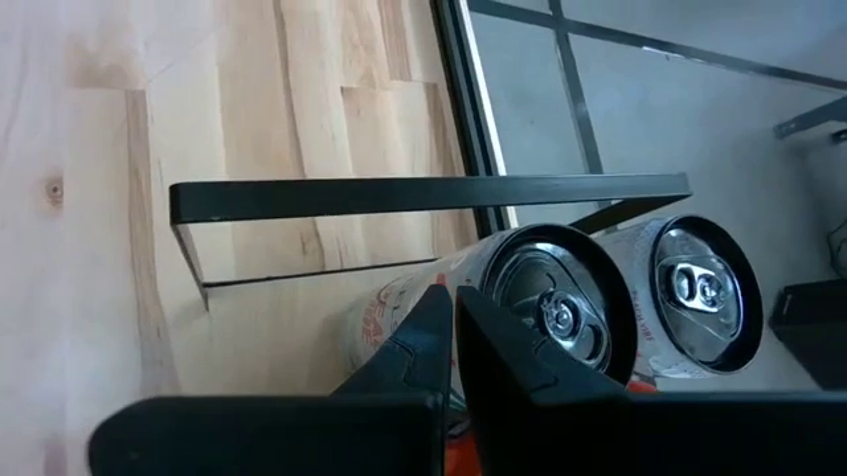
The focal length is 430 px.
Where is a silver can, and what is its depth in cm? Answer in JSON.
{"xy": [683, 265], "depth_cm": 14.6}
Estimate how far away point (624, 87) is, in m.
1.802
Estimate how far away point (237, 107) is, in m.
0.300
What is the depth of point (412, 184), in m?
0.134
